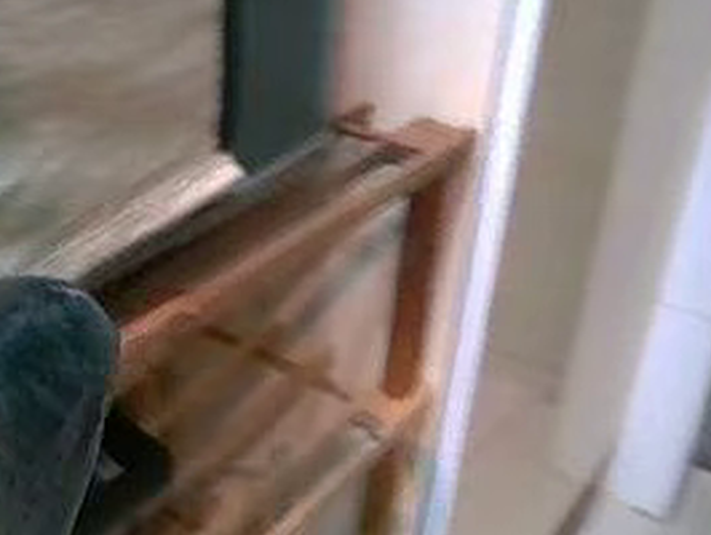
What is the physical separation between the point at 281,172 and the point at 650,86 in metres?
0.435

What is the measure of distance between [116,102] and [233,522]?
304mm

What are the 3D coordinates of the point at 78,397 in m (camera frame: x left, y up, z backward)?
(0.025, -0.012, -0.096)

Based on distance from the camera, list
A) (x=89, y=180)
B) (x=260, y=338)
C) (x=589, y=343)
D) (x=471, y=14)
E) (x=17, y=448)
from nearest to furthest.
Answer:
1. (x=17, y=448)
2. (x=89, y=180)
3. (x=471, y=14)
4. (x=260, y=338)
5. (x=589, y=343)

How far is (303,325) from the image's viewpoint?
73.6 centimetres

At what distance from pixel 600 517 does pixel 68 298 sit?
3.899 feet

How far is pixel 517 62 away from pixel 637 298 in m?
0.472

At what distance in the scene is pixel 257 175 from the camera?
470 millimetres

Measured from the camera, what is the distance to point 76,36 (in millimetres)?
337

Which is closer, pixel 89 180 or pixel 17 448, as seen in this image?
pixel 17 448

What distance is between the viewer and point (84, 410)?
0.098 meters

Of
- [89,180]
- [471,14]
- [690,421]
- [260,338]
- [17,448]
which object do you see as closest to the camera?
[17,448]

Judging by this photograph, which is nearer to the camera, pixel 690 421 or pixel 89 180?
pixel 89 180

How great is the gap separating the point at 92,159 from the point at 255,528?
0.317 metres

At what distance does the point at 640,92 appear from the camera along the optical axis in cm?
80.7

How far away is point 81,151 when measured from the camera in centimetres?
35.6

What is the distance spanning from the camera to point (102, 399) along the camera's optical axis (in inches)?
4.07

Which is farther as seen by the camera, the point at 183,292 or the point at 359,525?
the point at 359,525

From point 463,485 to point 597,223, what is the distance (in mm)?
226

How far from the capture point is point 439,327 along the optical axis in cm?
69.3

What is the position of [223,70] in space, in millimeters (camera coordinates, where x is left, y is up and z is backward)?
(53, 78, -428)

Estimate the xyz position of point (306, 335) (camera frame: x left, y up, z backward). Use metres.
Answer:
(0.034, -0.046, -0.738)

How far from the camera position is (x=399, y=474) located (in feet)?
2.407
